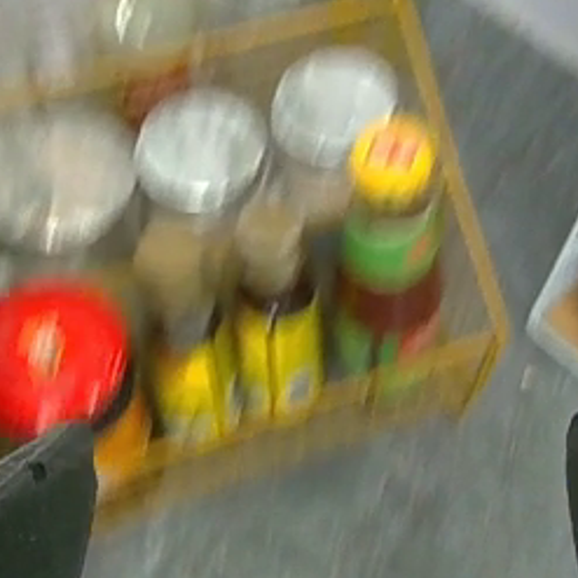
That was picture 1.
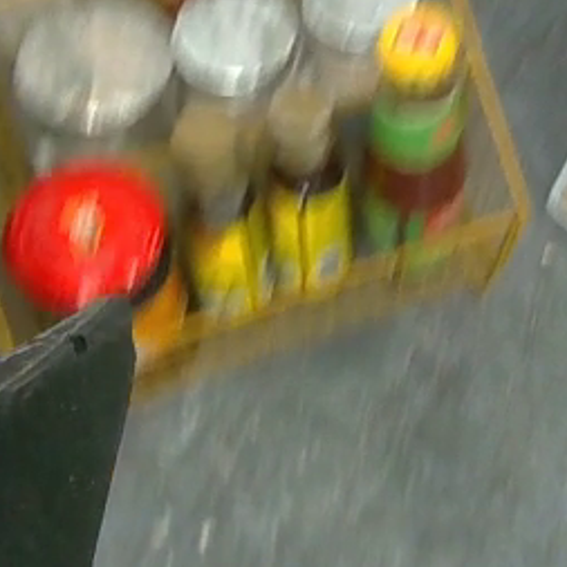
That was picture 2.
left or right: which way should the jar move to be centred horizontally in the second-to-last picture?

Right.

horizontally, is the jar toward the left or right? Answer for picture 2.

Left.

